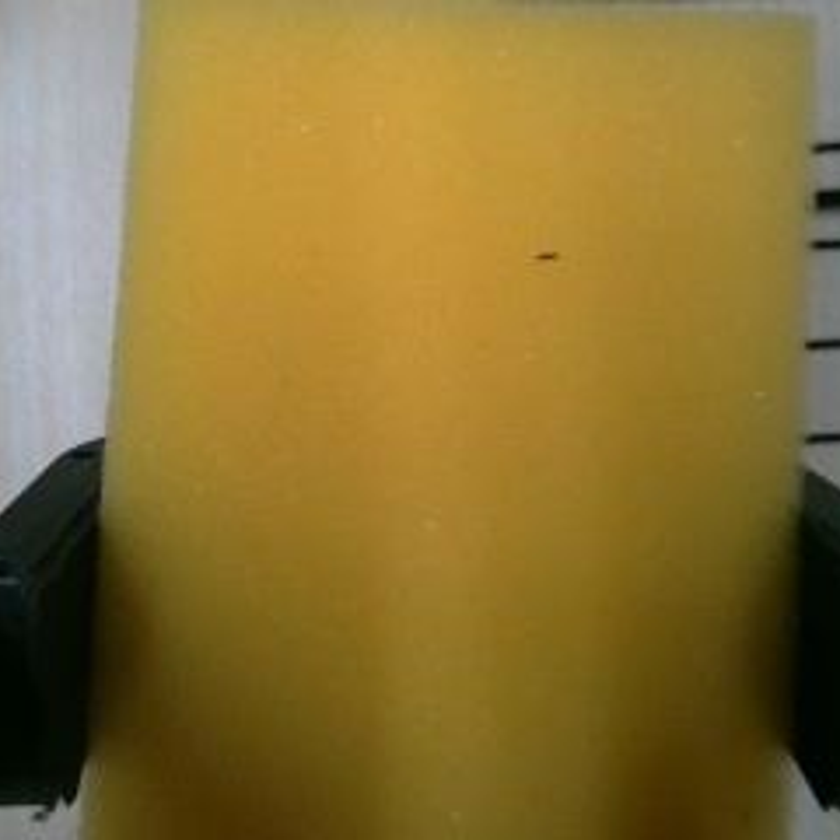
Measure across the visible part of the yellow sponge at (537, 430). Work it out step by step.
True size ≈ 6.1 cm
Edge pixels: (110, 412), (796, 442)
Size in the image = √((796 − 110)² + (442 − 412)²) = 687 px
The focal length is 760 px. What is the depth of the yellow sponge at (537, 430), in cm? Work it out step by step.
Distance = focal length × true size ÷ size in the image = 760 × 6.1 ÷ 687 = 6.7 cm
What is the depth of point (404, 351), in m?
0.062
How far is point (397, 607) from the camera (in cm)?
6.2
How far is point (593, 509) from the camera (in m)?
0.062
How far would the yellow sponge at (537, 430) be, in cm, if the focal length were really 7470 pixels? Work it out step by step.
Distance = focal length × true size ÷ size in the image = 7470 × 6.1 ÷ 687 = 66.3 cm
